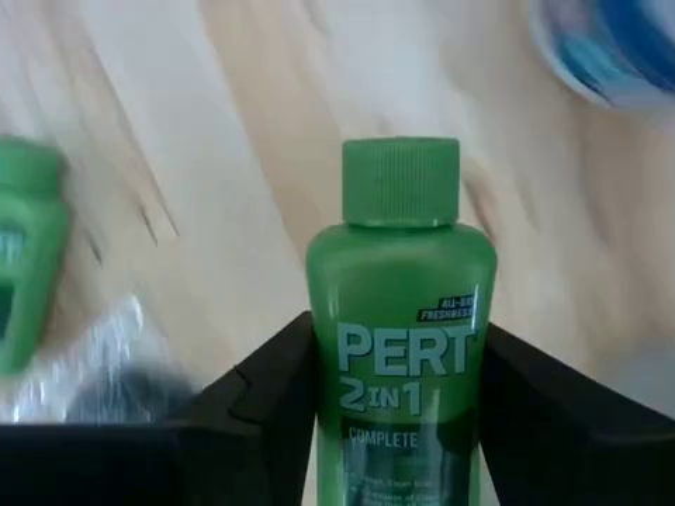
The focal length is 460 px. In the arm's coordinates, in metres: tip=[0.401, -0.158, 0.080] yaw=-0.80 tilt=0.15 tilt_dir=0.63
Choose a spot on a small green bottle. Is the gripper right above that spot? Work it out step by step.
Small green bottle: at (401, 373)
Spot straight below the gripper: (392, 333)
Gap right in the image ≈ -0.001 m
Gap up in the image ≈ 0.004 m
Image right, in the arm's axes = (cos(yaw), sin(yaw)) = (cos(-0.80), sin(-0.80)) = (0.697, -0.717)
Image up, in the arm's axes = (-sin(yaw), cos(yaw)) = (0.717, 0.697)
Move = gap right × image right + gap up × image up = -0.001 × (0.697, -0.717) + 0.004 × (0.717, 0.697) = (0.002, 0.004) m
New position = tip + move = (0.401, -0.158) + (0.002, 0.004) = (0.403, -0.154) m
Length of the move = √(0.002² + 0.004²) = 0.004 m
Lined up (within 0.02 m)? 0.004 < 0.02, so yes
